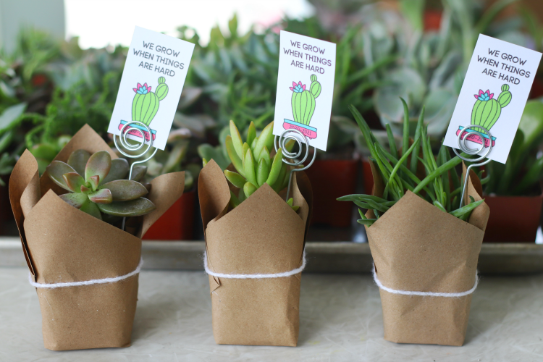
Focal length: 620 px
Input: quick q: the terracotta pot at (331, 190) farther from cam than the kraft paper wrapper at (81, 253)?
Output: Yep.
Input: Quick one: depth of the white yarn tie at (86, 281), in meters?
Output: Somewhere near 0.481 meters.
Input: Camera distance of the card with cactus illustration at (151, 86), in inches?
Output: Approximately 20.3 inches.
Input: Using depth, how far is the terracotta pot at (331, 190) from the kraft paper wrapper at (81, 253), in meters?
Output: Straight line: 0.287 meters.
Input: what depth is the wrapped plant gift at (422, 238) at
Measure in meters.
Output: I'd estimate 0.470 meters.
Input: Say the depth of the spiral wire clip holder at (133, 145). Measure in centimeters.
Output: The depth is 52.4 centimeters.
